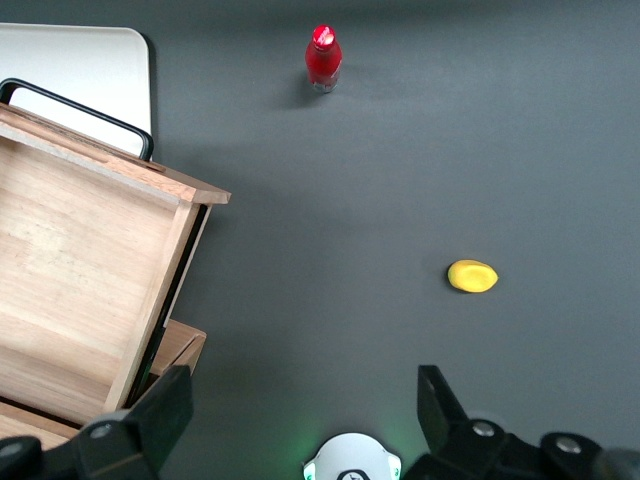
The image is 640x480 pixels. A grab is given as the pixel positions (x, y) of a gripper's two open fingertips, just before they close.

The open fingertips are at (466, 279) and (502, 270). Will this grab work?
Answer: No

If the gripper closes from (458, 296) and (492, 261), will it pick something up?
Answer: Yes

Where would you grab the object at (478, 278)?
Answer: [[468, 294], [471, 255]]

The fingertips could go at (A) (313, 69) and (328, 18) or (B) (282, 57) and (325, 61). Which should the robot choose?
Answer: A

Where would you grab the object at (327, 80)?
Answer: [[302, 50], [346, 50]]

